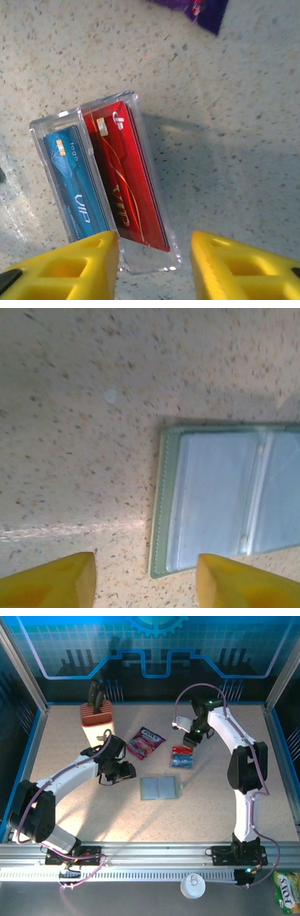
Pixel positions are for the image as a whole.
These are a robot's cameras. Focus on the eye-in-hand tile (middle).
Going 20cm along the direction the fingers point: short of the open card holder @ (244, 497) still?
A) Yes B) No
B)
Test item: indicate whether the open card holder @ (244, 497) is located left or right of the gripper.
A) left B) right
B)
